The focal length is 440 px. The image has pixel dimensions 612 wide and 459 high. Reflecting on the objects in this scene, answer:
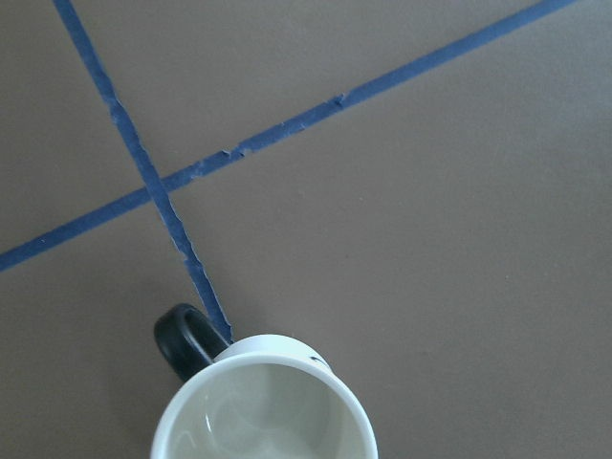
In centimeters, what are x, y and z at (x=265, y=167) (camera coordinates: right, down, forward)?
(-2.6, -4.1, 28.3)

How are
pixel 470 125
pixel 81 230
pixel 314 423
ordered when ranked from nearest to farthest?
pixel 314 423 < pixel 81 230 < pixel 470 125

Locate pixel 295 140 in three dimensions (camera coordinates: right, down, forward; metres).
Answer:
(-0.007, -0.059, 0.286)

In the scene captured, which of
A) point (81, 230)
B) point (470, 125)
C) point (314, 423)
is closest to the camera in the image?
point (314, 423)

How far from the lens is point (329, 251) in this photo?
11.09 inches

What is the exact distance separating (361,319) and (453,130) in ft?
0.451

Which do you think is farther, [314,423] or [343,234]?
[343,234]

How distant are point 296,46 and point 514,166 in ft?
0.537

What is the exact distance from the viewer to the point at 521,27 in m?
0.301

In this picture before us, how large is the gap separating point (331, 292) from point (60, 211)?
0.174 m

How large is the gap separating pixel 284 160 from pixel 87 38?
147 mm

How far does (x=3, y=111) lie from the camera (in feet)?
0.904

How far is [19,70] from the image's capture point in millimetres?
278

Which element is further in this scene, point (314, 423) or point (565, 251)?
point (565, 251)

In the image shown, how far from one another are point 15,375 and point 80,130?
0.503 ft

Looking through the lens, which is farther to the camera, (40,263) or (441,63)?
(441,63)

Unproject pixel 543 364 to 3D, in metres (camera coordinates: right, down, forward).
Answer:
(0.152, 0.085, 0.285)

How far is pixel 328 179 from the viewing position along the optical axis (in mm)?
285

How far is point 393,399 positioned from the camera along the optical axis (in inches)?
10.93

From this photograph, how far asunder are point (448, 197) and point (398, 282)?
0.064m

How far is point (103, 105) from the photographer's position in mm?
280

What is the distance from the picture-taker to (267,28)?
29.0 centimetres

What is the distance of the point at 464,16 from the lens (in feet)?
0.979
